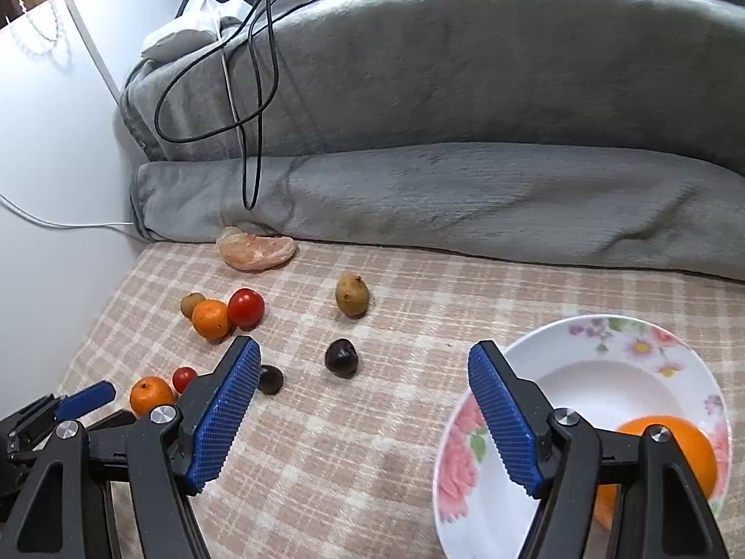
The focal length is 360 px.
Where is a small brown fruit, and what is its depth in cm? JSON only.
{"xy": [351, 286], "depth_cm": 26.4}
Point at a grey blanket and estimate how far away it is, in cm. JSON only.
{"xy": [524, 203], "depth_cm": 24.7}
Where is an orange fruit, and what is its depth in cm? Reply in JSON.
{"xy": [209, 315], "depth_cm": 28.4}
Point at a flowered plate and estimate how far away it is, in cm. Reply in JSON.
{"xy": [611, 367], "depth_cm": 16.6}
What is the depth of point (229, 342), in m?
0.293
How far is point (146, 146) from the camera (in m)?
0.419
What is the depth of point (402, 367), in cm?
23.4
